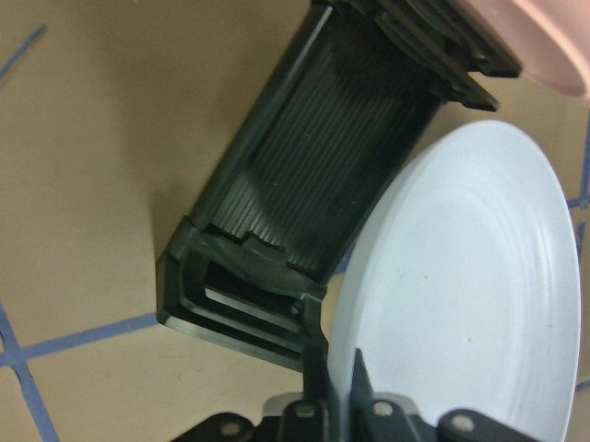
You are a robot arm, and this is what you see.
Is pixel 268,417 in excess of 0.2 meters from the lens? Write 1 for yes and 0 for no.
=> 0
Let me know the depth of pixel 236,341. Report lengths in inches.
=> 10.3 inches
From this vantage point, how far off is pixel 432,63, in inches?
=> 9.5 inches
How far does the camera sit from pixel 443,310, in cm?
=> 20.7 centimeters
